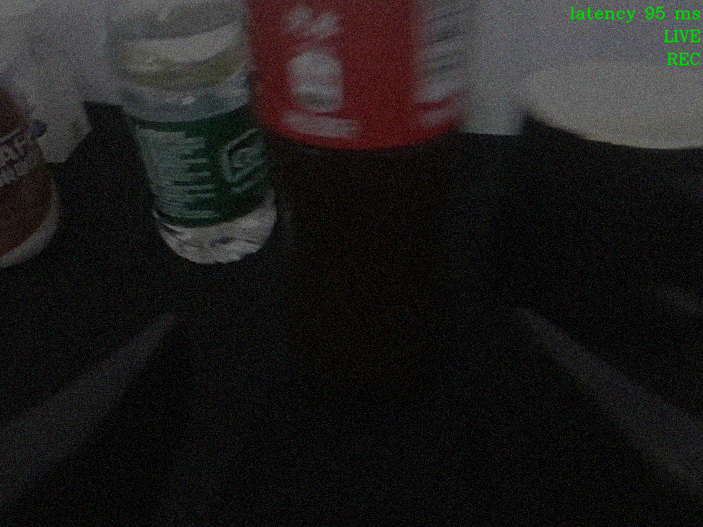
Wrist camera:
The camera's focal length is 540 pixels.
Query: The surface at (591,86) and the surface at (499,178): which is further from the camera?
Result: surface at (499,178)
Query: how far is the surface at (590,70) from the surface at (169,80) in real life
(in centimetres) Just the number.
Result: 19
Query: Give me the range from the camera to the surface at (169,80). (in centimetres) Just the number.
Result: 22
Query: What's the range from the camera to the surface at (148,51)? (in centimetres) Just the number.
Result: 22
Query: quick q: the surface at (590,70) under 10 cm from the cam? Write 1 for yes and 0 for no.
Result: 0
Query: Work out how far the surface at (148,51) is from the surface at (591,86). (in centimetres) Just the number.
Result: 20
